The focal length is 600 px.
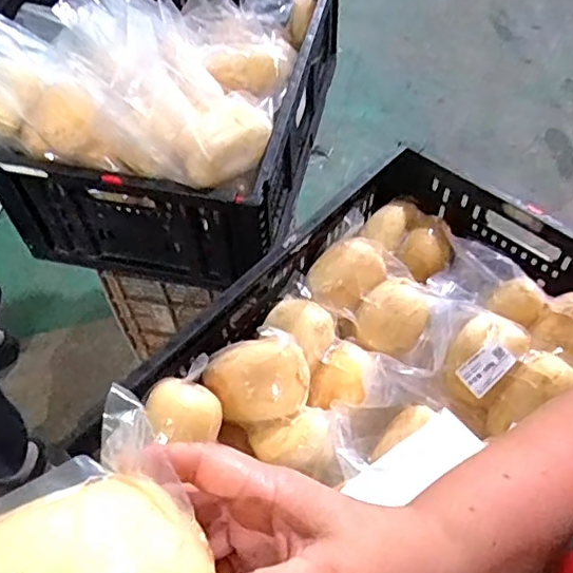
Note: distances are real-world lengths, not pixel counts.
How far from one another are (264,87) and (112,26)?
258mm

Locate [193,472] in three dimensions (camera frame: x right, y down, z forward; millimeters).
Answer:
(-42, 84, 269)

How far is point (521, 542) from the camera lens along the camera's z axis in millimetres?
286

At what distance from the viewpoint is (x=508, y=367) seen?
65.1 centimetres

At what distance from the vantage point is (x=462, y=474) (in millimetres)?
312

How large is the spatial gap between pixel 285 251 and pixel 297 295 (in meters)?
0.078

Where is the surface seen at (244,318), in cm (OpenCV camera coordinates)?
(-5.2, 3.9, 73.7)

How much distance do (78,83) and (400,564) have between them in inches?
24.21

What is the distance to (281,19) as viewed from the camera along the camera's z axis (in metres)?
1.045

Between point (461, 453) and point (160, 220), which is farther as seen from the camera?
point (160, 220)

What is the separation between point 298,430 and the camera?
25.48 inches

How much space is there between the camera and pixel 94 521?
0.221 meters

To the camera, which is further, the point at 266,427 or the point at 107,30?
the point at 107,30

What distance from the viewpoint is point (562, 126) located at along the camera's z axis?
1948 mm

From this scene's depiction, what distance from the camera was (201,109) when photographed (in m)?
0.769

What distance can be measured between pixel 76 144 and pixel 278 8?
0.490 meters

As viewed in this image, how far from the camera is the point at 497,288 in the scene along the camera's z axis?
740mm

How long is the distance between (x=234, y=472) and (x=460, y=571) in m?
0.110

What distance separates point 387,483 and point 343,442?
0.199 ft

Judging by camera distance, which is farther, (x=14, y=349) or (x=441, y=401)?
(x=14, y=349)

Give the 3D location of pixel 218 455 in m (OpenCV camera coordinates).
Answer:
(-0.031, 0.077, 0.271)

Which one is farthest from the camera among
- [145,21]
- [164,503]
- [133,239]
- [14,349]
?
[14,349]

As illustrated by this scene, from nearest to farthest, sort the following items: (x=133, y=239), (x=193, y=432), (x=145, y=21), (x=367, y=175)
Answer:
(x=193, y=432) → (x=145, y=21) → (x=367, y=175) → (x=133, y=239)
